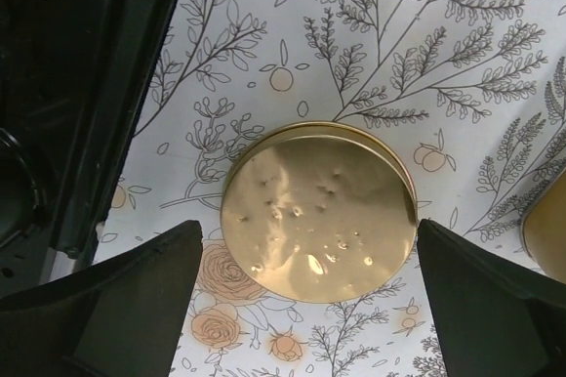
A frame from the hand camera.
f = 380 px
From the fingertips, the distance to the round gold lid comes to 1.4 centimeters.
